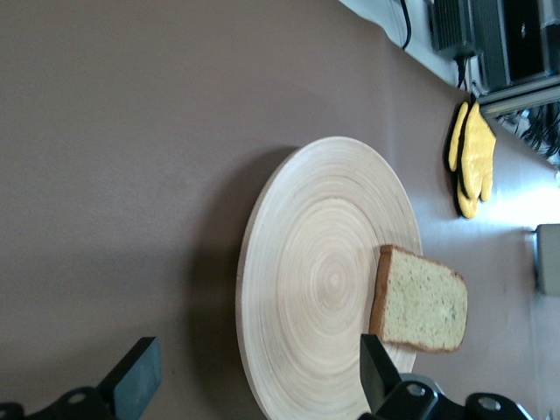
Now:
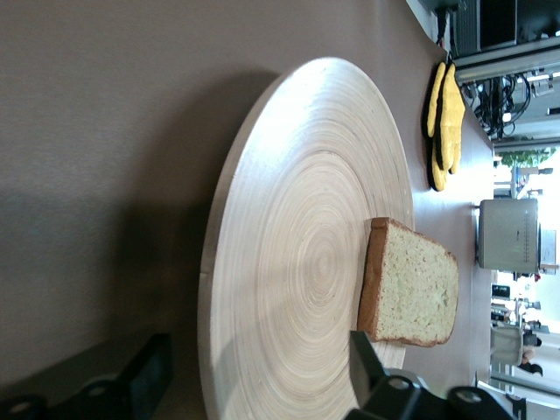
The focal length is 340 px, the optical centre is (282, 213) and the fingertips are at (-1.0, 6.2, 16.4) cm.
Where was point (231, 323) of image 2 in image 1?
[258, 321]
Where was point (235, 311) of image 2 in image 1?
[261, 313]
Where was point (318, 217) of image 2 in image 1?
[329, 245]
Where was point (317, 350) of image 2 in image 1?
[330, 343]
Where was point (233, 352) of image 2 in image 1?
[261, 342]
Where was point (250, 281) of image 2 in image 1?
[272, 292]
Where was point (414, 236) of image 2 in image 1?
[417, 259]
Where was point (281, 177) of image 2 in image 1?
[294, 218]
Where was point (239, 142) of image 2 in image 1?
[260, 199]
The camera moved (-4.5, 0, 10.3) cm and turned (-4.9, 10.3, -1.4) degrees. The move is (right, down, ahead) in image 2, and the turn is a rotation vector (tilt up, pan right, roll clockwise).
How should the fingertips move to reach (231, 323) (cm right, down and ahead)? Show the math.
Same point in image 1: (258, 321)
Lens distortion: small
Corrected for the turn = (258, 321) rotated by (4.9, -10.3, 1.4) degrees = (194, 291)
Disparity in x = 194 − 231 = -37 px
Pixels from centre = 194 − 282 = -88 px
Depth = (focal length × move right − pixels from centre × move ahead) / disparity = (340 × (-4.5) − (-88) × 10.3) / (-37) = (-1530 − (-906.4)) / (-37) = -623.6 / (-37) = 16.9 cm
Right of the camera = (x − centre x) × depth / focal length = (231 − 282) × 16.9 / 340 = -2.5 cm
Down from the camera = (y − centre y) × depth / focal length = (323 − 213) × 16.9 / 340 = 5.5 cm
Offset = (right, down, depth) − fingertips = (-2.5, 5.5, 16.9) − (-1.0, 6.2, 16.4) = (-1.5, -0.7, 0.5) cm
Would the fingertips close on that exact spot? maybe
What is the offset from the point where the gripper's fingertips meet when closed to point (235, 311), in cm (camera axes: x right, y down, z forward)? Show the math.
Same point in image 1: (261, 313)
Lens distortion: small
Corrected for the turn = (261, 313) rotated by (4.9, -10.3, 1.4) degrees = (197, 283)
Disparity in x = 197 − 235 = -38 px
Pixels from centre = 197 − 282 = -85 px
Depth = (focal length × move right − pixels from centre × move ahead) / disparity = (340 × (-4.5) − (-85) × 10.3) / (-38) = (-1530 − (-875.5)) / (-38) = -654.5 / (-38) = 17.2 cm
Right of the camera = (x − centre x) × depth / focal length = (235 − 282) × 17.2 / 340 = -2.4 cm
Down from the camera = (y − centre y) × depth / focal length = (311 − 213) × 17.2 / 340 = 5.0 cm
Offset = (right, down, depth) − fingertips = (-2.4, 5.0, 17.2) − (-1.0, 6.2, 16.4) = (-1.4, -1.2, 0.8) cm
Would the fingertips close on that exact spot? maybe
